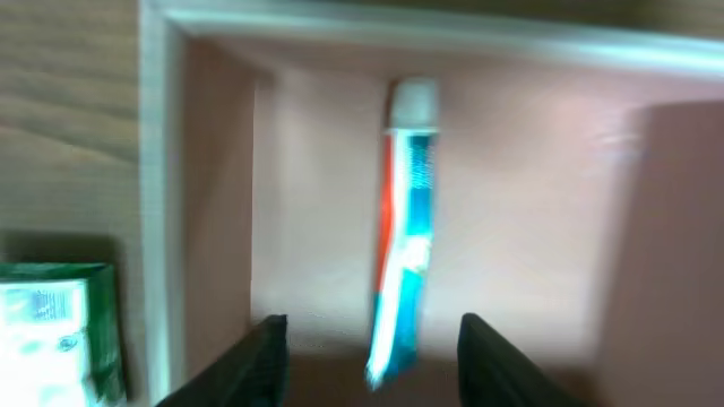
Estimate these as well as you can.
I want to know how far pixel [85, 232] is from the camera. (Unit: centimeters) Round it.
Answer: Depth: 18 centimeters.
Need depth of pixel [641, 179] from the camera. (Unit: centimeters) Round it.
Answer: I'd estimate 18 centimeters.
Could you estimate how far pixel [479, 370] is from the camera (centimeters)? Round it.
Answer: Its depth is about 8 centimeters.
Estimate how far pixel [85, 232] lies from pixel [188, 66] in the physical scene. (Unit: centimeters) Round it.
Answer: approx 10 centimeters
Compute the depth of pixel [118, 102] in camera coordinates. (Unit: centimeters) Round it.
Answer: Maybe 16 centimeters.
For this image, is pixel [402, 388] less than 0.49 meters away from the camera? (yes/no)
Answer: Yes.
